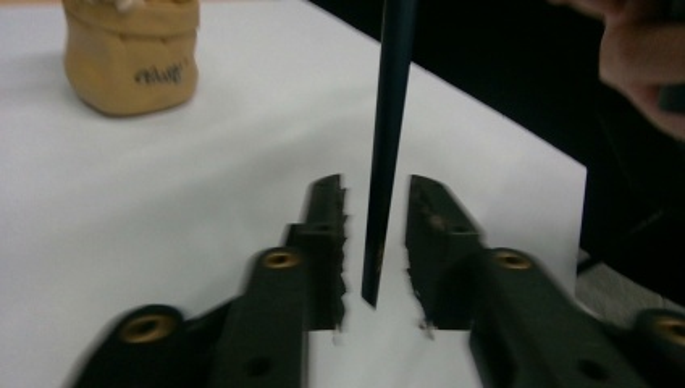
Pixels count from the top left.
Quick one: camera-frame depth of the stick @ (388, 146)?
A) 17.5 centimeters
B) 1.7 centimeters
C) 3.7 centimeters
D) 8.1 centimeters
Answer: D
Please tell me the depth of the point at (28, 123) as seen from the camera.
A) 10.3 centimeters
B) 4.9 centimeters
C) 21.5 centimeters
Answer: C
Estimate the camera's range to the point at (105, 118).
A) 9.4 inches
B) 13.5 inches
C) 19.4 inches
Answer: A
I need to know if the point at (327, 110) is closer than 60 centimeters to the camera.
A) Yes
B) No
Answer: A
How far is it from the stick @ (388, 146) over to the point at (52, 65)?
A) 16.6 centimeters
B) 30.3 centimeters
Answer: B
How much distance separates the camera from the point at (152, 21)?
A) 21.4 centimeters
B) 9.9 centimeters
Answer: A
